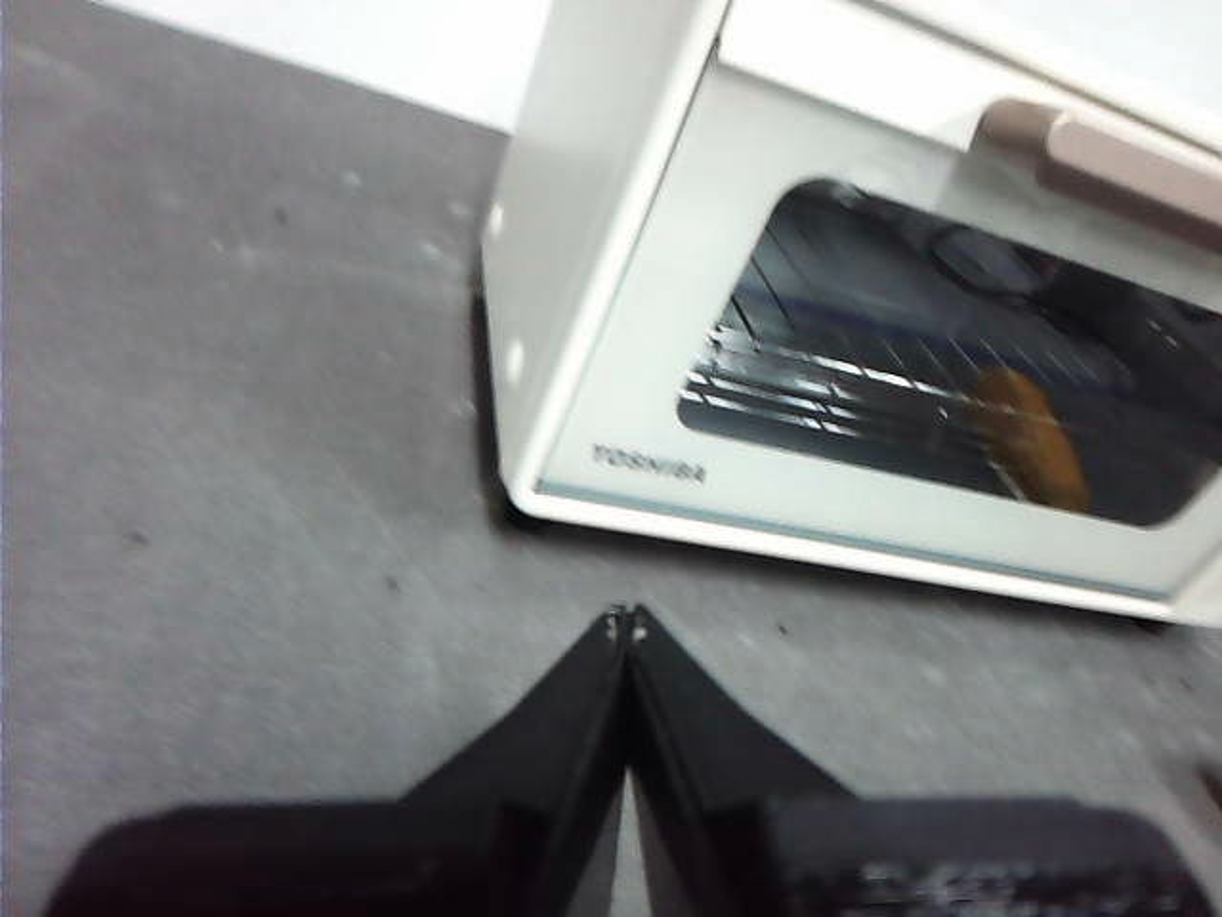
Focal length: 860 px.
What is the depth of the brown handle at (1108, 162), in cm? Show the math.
Actual size ≈ 1.8 cm
Edge pixels: (1094, 201), (1118, 137)
Size in pixels = √((1118 - 1094)² + (201 - 137)²) = 68 px
Distance from the camera = focal length × actual size / size in pixels = 860 × 1.8 / 68 = 22.8 cm
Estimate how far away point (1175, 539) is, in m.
0.349
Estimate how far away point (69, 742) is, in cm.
19.5
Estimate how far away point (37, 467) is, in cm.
25.4
